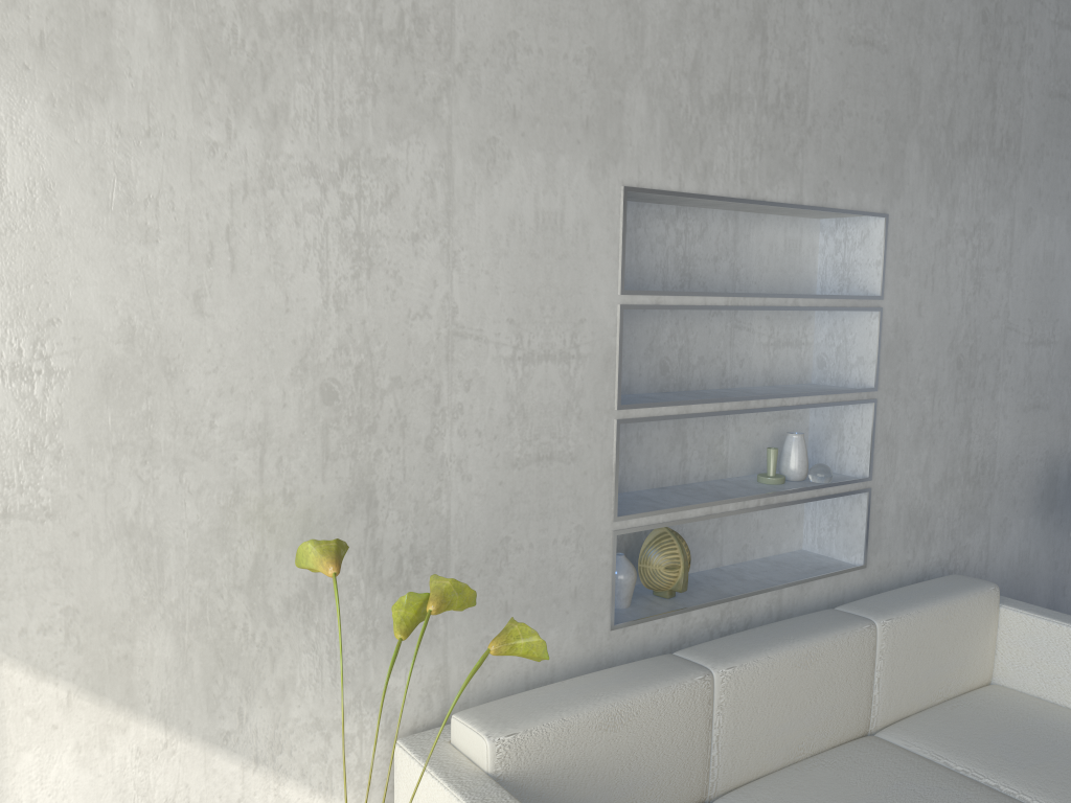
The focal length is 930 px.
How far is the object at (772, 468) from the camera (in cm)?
252.9
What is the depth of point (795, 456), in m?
2.530
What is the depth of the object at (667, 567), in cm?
231.5
